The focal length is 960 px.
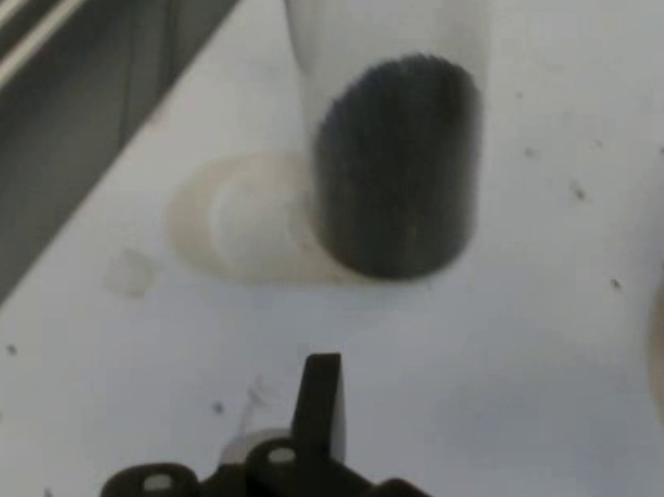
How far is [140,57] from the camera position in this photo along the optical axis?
2.560 ft

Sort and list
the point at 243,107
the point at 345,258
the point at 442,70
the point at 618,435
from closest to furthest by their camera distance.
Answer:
the point at 442,70
the point at 618,435
the point at 345,258
the point at 243,107

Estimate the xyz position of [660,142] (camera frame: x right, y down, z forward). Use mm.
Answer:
(136, -44, 394)

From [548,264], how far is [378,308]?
2.65 inches

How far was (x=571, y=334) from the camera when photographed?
1.129ft

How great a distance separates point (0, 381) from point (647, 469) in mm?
224

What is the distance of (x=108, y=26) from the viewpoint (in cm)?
72.5

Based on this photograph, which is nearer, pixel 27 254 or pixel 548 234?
pixel 548 234

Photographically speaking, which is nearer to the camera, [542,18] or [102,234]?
[102,234]

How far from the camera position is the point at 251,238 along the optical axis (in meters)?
0.380

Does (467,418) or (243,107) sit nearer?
(467,418)

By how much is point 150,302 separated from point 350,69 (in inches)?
5.35

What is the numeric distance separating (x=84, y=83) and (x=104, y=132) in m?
0.054

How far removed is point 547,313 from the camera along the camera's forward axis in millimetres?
350

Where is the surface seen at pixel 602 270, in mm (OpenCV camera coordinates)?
(102, 8, 359)

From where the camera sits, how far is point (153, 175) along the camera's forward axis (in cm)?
40.3

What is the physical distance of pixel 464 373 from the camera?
13.33 inches

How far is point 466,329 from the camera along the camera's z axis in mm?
349

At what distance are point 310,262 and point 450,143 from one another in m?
0.086

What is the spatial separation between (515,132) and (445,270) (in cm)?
7.8

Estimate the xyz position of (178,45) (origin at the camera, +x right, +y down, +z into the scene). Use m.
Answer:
(-0.131, -0.175, 0.827)

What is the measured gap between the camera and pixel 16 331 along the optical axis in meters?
0.363

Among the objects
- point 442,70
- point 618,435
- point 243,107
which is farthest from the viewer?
point 243,107
